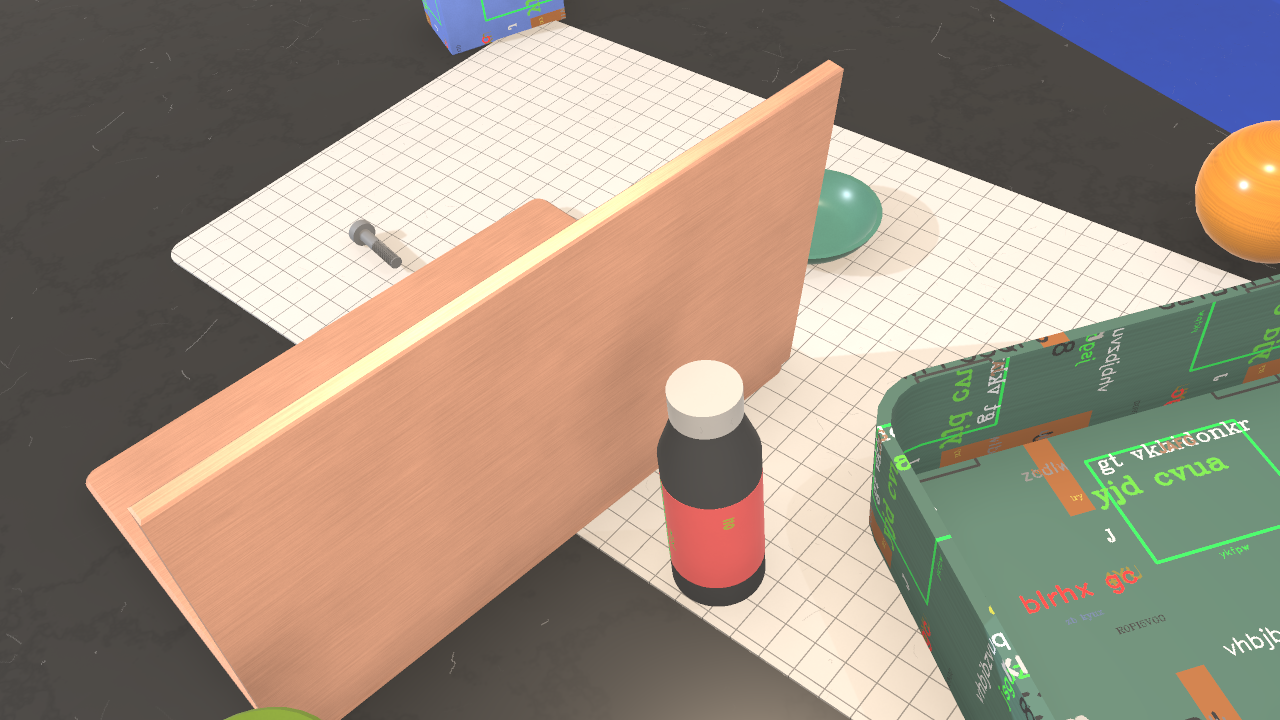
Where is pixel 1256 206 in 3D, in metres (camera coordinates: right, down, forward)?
(0.317, -0.079, 0.599)

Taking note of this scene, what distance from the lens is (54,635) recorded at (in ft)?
1.786

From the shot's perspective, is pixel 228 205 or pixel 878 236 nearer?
pixel 878 236

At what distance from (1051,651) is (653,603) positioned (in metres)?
0.170

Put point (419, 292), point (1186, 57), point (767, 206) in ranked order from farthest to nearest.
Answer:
point (1186, 57) → point (419, 292) → point (767, 206)

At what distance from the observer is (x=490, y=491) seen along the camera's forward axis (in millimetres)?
468

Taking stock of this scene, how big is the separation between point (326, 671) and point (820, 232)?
14.85 inches

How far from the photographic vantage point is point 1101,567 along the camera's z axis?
1.680ft

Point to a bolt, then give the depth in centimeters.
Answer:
(368,238), 71.0 centimeters

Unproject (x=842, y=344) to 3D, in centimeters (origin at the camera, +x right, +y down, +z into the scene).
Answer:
(10.9, -0.8, 62.6)

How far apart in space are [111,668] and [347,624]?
0.502 feet

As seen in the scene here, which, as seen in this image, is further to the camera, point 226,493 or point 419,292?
point 419,292

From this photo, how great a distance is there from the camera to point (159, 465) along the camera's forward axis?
595 millimetres

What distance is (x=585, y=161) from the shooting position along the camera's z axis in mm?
763

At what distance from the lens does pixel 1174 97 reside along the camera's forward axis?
195.9 cm

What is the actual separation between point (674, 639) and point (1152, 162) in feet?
1.417

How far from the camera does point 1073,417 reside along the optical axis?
0.559 meters

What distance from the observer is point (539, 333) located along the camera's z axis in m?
0.422
